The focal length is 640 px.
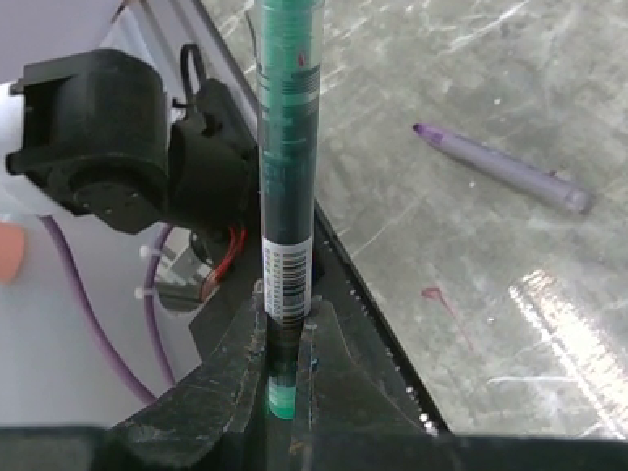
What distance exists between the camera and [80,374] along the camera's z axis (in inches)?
20.97

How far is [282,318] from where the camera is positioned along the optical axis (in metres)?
0.125

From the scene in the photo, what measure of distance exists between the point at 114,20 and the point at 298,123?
1.968 feet

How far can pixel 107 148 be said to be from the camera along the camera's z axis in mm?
317

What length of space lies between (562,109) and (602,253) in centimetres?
7.3

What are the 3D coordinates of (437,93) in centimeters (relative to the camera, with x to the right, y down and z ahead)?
(6.8, -7.9, 35.2)

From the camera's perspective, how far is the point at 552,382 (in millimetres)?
277

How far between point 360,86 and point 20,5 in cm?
37.5

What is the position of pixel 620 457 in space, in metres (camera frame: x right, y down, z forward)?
(0.016, 0.011, 0.033)

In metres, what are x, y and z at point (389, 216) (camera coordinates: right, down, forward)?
(0.042, -0.011, 0.356)

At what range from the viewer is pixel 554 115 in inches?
11.90

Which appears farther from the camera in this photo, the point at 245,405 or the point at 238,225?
the point at 238,225

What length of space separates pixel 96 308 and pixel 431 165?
32.7 cm

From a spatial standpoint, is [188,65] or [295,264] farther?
[188,65]

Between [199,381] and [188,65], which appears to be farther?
[188,65]

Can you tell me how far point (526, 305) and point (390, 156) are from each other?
0.389 ft

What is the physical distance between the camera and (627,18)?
288mm

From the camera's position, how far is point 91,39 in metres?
0.638

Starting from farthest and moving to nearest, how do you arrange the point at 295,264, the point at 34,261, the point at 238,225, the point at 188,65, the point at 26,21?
the point at 34,261 → the point at 26,21 → the point at 188,65 → the point at 238,225 → the point at 295,264

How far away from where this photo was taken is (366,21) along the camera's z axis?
401 millimetres

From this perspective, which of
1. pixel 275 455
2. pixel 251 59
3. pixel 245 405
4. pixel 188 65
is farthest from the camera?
pixel 188 65

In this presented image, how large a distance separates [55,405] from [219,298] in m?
0.228

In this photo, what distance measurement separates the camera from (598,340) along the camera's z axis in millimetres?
268
